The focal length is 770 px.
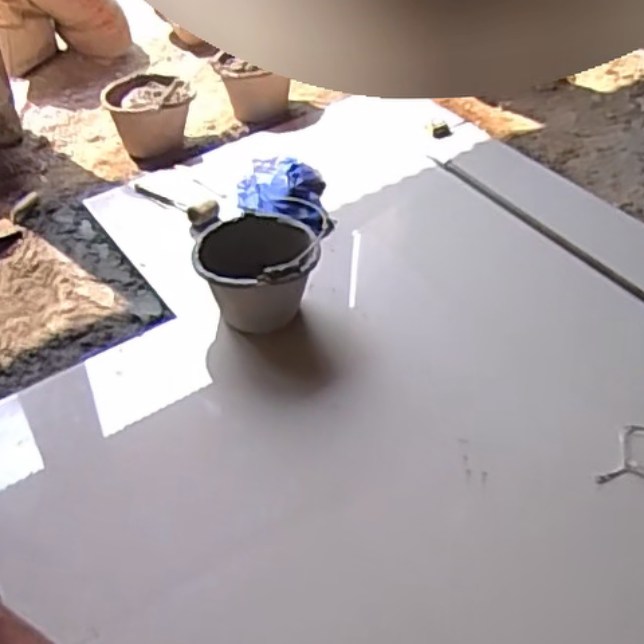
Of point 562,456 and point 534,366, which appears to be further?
point 534,366

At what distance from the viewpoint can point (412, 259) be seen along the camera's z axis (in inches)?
79.18

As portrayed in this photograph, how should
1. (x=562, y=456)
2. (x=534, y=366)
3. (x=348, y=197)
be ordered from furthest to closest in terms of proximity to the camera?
(x=348, y=197) → (x=534, y=366) → (x=562, y=456)

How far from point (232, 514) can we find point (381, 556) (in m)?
0.296

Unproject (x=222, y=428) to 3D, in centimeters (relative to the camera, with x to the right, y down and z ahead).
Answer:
(-21.4, 22.6, 165.8)

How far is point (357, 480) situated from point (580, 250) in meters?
0.906

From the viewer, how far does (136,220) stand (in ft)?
7.405

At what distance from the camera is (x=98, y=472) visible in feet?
5.220

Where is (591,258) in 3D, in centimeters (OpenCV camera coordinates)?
(68.1, -16.5, 202.3)

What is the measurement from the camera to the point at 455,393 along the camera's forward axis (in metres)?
1.733

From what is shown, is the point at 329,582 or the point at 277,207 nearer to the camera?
the point at 329,582

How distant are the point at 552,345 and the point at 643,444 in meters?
0.296

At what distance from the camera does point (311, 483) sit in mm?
1571

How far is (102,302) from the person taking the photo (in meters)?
1.937

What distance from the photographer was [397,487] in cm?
157.1

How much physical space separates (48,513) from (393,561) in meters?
0.676

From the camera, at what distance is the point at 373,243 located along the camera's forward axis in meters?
2.078

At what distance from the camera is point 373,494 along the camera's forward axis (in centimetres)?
155.7

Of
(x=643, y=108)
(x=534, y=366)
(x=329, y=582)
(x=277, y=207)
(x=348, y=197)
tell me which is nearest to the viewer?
(x=329, y=582)

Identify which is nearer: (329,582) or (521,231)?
(329,582)

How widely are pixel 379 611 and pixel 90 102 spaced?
2.033m

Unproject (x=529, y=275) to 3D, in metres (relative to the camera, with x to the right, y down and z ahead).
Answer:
(0.515, -0.118, 1.978)

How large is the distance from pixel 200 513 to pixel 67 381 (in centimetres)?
43.5
